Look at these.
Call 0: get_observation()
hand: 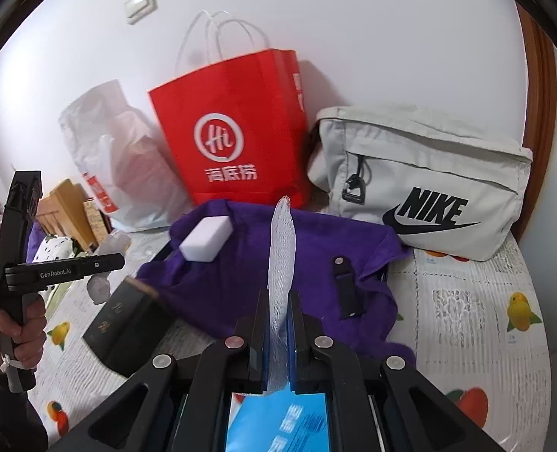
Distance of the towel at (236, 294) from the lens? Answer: approximately 29.3 centimeters
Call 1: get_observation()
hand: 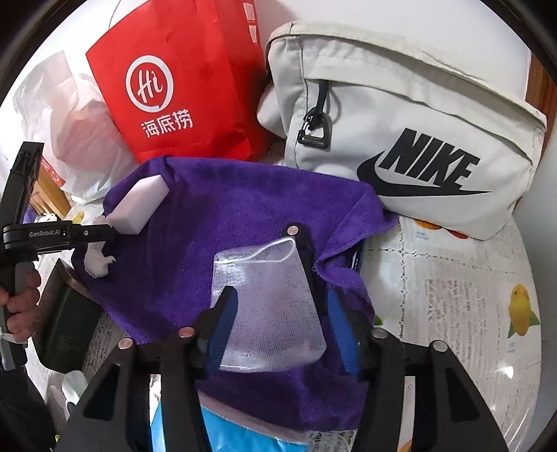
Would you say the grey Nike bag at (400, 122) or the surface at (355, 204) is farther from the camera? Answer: the surface at (355, 204)
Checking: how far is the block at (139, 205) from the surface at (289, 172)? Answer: approximately 18.0 centimeters
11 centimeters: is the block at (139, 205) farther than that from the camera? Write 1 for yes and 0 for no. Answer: 1
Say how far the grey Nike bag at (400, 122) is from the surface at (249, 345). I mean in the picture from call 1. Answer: approximately 20.2 centimeters
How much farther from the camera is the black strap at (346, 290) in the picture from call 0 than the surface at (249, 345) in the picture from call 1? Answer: 13.7 centimeters
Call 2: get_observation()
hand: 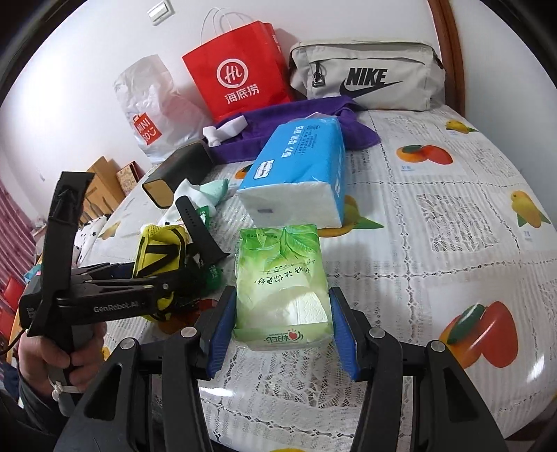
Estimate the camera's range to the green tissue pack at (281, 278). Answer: approximately 10.9 centimeters
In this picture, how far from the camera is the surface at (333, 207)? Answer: approximately 17.7 centimeters
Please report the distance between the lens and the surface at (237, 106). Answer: approximately 49.1 centimeters
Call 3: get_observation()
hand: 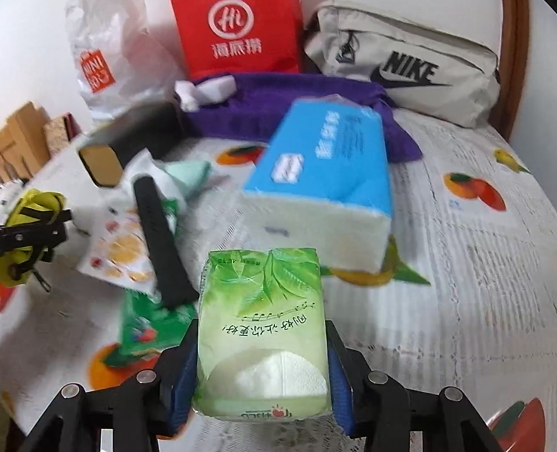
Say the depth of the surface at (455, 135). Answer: approximately 33.0 centimeters
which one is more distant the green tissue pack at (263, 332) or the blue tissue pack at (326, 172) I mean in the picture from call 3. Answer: the blue tissue pack
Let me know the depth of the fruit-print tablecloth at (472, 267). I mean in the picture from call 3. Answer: approximately 16.4 centimeters
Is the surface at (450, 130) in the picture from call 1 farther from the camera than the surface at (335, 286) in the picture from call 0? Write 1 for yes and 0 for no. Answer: 0
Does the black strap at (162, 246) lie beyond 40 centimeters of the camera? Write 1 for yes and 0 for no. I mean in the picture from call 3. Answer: 0
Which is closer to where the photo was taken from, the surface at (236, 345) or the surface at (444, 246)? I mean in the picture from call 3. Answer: the surface at (236, 345)
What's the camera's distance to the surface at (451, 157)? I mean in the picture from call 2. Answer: approximately 21.3 centimeters
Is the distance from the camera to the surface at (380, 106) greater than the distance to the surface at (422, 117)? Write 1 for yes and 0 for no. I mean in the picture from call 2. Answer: 1
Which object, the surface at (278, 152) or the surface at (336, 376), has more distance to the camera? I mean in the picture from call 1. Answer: the surface at (278, 152)
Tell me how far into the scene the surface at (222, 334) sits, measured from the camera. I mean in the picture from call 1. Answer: approximately 8.4 centimeters
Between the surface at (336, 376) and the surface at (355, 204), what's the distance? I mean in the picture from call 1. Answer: approximately 14.3 centimeters
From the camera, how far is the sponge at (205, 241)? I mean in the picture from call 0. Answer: approximately 32.3 centimeters
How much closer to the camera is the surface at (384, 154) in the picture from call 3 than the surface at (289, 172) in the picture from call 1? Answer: 4.3 centimeters
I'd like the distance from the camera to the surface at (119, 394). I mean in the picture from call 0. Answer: approximately 4.1 centimeters
